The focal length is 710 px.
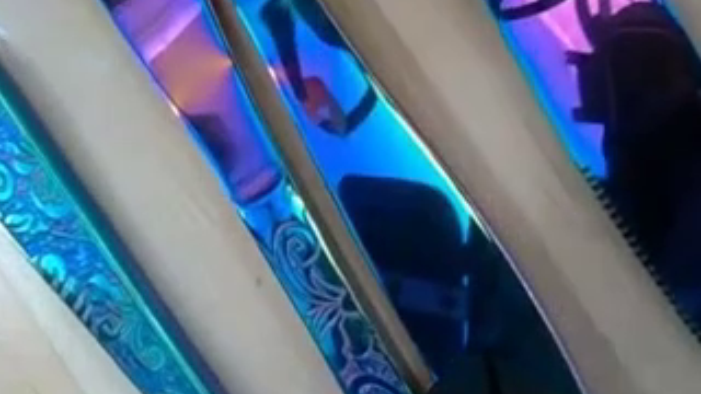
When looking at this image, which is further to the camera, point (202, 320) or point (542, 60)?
point (202, 320)

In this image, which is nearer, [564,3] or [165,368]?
[564,3]

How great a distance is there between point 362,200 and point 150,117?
0.038m

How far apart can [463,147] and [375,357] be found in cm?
3.3

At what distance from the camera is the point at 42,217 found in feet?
0.399

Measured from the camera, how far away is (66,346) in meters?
0.126

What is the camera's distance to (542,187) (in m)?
0.094

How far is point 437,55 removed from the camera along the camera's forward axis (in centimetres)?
9.7

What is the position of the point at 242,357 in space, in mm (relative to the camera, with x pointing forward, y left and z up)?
(114, 17, -26)

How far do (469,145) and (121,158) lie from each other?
56 millimetres

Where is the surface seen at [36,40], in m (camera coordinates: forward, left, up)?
(0.122, 0.049, 0.024)

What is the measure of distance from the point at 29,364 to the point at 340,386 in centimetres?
6.0

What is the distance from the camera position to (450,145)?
9.8 cm

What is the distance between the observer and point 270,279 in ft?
0.362

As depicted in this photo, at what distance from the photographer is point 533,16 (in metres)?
0.088

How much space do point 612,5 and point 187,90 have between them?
0.197 ft

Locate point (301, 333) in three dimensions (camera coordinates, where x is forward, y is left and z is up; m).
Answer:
(0.109, 0.007, -0.021)

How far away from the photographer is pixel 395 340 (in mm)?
103

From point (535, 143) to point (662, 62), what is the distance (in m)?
0.019

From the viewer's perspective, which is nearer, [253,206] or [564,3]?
[564,3]

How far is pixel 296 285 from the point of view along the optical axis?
0.348ft
